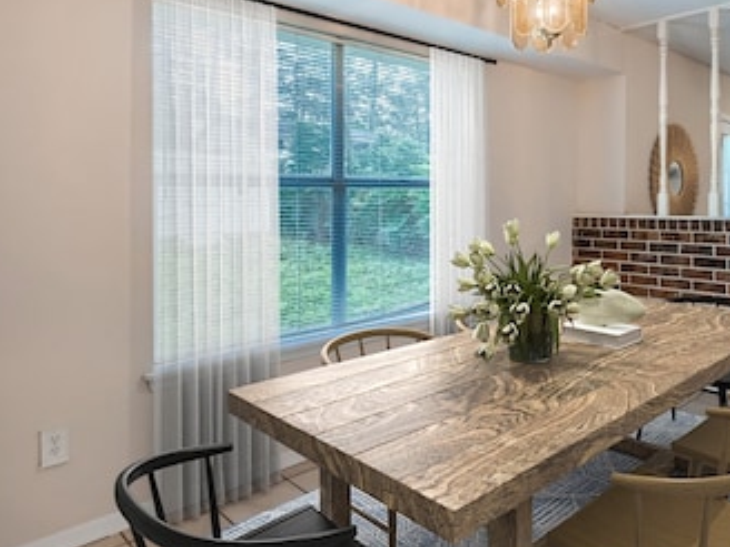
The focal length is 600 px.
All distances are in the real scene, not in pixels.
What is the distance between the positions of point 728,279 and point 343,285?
2357 millimetres

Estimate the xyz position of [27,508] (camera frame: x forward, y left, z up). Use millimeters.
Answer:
(2533, 1147, -801)

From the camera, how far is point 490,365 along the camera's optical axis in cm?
197

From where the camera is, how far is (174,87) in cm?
256

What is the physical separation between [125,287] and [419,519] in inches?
70.6

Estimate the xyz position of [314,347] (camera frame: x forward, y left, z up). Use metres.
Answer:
(3.22, 0.22, -0.36)

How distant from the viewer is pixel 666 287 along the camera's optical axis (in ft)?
12.5

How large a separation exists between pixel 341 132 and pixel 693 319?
197 centimetres

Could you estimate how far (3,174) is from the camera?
91.9 inches

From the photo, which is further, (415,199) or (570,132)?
(570,132)

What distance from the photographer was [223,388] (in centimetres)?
283

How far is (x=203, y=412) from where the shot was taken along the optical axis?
2808 millimetres

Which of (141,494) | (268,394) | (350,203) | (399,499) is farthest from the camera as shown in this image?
(350,203)

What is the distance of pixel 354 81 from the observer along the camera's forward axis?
3221 mm

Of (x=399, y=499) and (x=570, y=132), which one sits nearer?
(x=399, y=499)

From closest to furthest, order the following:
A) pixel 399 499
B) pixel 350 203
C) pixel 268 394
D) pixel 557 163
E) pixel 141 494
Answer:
pixel 399 499, pixel 268 394, pixel 141 494, pixel 350 203, pixel 557 163

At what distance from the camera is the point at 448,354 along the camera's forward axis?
2.13 m

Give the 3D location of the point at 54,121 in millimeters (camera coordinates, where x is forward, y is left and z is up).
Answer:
(2395, 1100, 575)

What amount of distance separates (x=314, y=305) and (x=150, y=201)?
99cm

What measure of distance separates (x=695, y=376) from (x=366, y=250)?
6.48ft

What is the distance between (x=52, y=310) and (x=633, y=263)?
3.34 metres

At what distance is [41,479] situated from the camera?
2545mm

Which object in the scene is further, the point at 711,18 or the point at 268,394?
the point at 711,18
